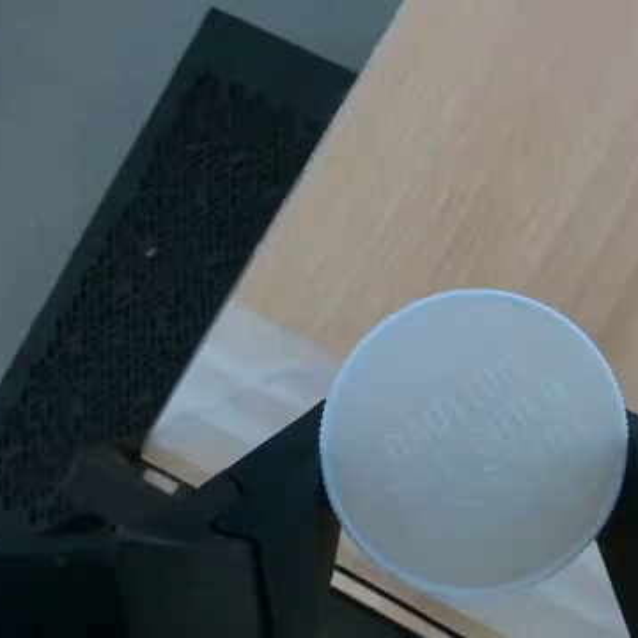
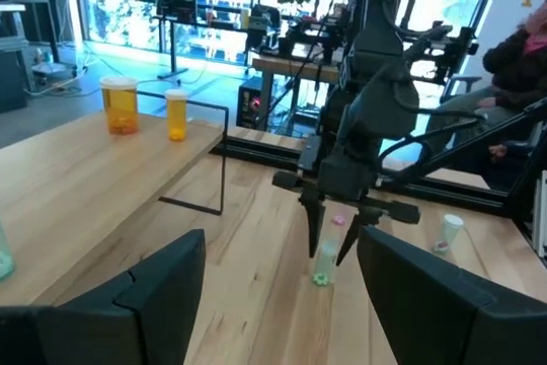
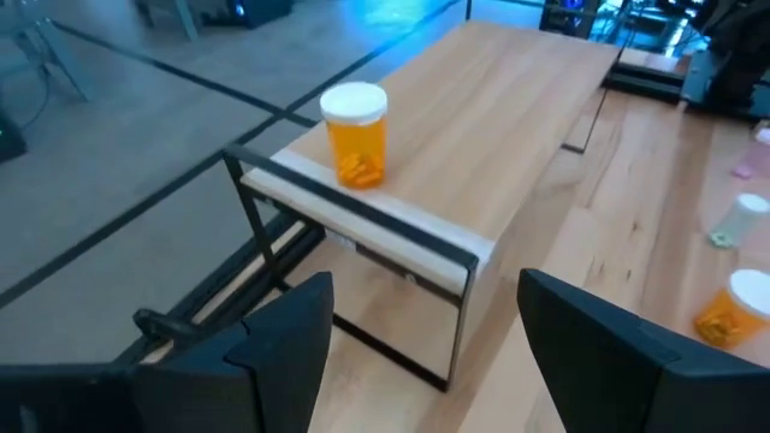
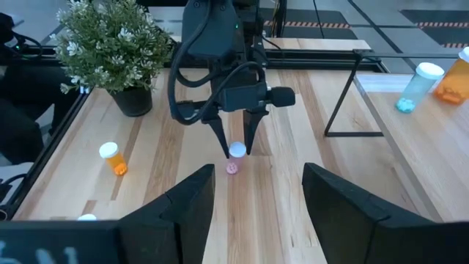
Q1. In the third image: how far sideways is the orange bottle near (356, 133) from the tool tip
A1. Approximately 3.2 cm to the left.

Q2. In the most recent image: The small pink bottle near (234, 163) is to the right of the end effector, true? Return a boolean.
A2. false

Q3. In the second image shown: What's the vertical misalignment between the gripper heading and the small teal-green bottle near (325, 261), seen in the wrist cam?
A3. Moving 19.1 cm down aligns it.

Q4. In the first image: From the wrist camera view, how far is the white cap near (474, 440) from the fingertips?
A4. Around 2.9 cm, I'd say.

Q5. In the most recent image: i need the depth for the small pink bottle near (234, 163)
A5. It's roughly 39.6 cm from the lens.

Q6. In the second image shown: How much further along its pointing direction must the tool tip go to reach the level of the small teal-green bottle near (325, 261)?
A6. 28.4 cm in the pointing direction.

